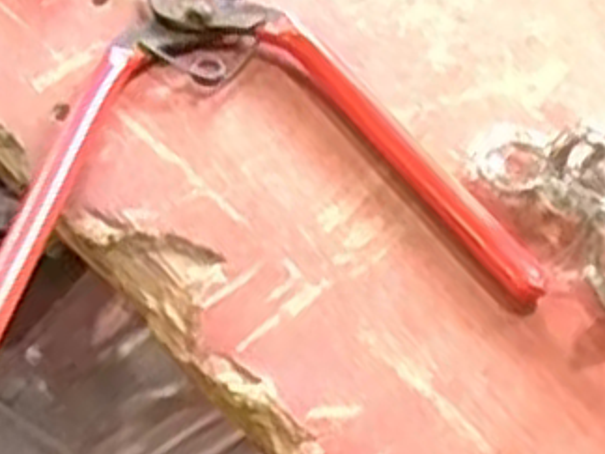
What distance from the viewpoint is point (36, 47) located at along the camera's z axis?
1.211 feet

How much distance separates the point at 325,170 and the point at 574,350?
3.10 inches

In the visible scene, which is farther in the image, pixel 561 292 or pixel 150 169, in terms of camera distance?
pixel 150 169

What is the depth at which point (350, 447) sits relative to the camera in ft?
0.921

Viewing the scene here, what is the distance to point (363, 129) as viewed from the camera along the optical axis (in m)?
0.340

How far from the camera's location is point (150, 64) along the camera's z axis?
358 millimetres

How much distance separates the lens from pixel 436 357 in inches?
11.57

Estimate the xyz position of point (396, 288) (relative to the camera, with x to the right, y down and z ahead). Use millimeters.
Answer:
(22, 14, 308)

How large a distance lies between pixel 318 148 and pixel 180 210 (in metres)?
0.040

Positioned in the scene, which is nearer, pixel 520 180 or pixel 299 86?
pixel 520 180

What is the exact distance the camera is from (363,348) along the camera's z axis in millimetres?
297

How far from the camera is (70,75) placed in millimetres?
358

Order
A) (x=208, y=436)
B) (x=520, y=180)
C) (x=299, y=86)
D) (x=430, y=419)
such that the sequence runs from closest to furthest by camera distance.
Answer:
(x=430, y=419)
(x=520, y=180)
(x=299, y=86)
(x=208, y=436)

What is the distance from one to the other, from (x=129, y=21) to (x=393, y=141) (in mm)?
87

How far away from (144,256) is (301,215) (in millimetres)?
39

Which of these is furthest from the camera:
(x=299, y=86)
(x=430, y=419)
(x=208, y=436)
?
(x=208, y=436)

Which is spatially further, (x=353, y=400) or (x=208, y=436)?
(x=208, y=436)

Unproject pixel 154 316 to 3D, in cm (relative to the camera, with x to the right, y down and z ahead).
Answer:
(-3.5, 2.1, 31.0)

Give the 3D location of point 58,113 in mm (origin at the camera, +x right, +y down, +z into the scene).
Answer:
(-64, -30, 346)

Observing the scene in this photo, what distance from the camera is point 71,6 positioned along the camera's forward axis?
38.0cm

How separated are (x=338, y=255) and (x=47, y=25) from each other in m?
0.120

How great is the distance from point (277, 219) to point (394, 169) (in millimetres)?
34

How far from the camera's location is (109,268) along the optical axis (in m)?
0.323
